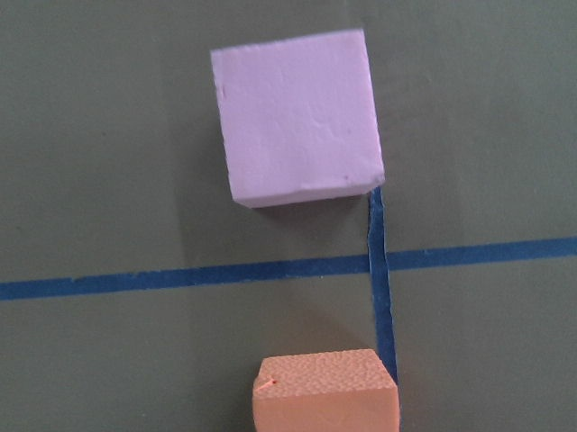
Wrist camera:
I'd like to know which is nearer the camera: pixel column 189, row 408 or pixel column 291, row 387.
Pixel column 291, row 387 is in front.

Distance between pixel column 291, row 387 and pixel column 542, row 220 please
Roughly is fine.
Just about 157 mm.

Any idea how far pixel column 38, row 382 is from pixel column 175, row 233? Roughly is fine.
roughly 109 mm

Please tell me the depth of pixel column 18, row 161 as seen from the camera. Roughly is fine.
Somewhere near 228 mm.

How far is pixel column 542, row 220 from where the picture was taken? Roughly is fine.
221 mm, roughly.

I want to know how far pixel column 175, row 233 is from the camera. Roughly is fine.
Approximately 225 mm.

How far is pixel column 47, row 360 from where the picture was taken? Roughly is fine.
Roughly 224 mm from the viewpoint.

